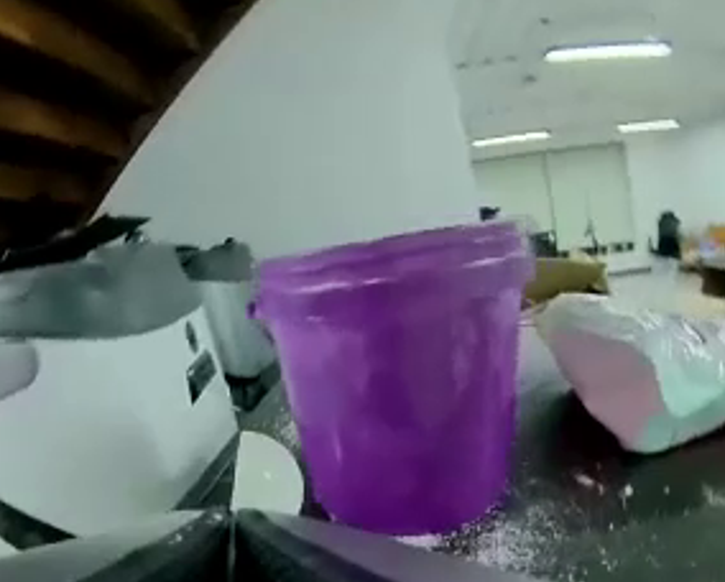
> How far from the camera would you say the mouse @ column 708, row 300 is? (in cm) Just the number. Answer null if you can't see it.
null
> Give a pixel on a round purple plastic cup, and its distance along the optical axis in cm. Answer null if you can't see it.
column 394, row 373, 18.4 centimeters
